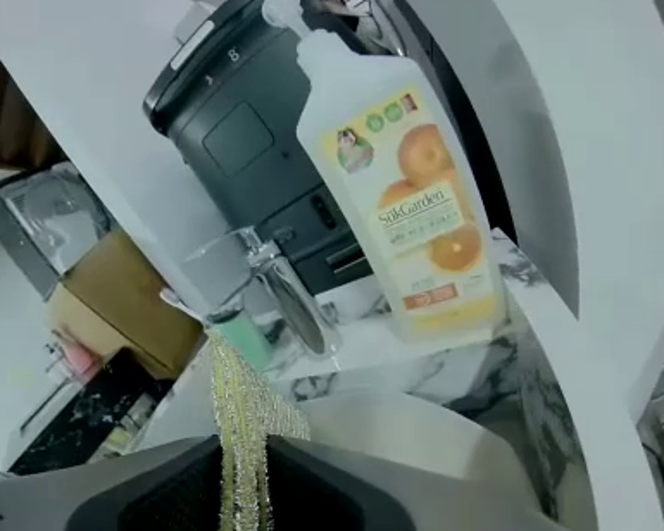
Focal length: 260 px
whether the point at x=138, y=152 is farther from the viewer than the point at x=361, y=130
Yes
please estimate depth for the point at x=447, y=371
9.7 inches
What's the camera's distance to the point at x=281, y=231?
26.5 inches
